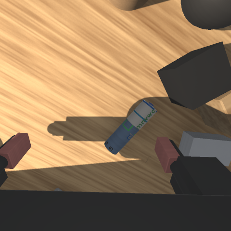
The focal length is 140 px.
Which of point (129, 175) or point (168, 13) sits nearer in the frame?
point (168, 13)

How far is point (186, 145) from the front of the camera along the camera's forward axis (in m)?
0.124

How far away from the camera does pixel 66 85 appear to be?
11.1cm

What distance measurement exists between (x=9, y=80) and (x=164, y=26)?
0.127 m

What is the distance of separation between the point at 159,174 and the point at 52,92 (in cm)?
12.6

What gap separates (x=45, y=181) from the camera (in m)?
0.131

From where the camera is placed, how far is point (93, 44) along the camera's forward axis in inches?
4.12

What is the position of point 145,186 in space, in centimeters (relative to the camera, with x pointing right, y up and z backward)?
(3.0, -7.1, -14.2)

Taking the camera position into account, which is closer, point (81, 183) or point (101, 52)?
point (101, 52)

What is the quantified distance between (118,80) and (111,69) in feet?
0.035

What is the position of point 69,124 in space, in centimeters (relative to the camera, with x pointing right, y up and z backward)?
(-4.1, -0.8, -11.9)

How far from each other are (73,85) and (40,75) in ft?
0.090

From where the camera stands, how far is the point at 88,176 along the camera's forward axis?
0.134 meters

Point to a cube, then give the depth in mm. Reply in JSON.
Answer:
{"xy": [198, 76], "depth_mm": 88}

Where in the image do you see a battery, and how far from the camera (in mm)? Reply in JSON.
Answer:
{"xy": [130, 127], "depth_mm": 110}

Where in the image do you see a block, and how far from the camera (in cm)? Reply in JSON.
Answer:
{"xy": [207, 145], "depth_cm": 11.8}

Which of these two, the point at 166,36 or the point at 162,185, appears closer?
the point at 166,36

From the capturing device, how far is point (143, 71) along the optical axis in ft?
0.372

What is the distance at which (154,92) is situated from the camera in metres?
0.118

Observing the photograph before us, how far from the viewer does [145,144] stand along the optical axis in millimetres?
130
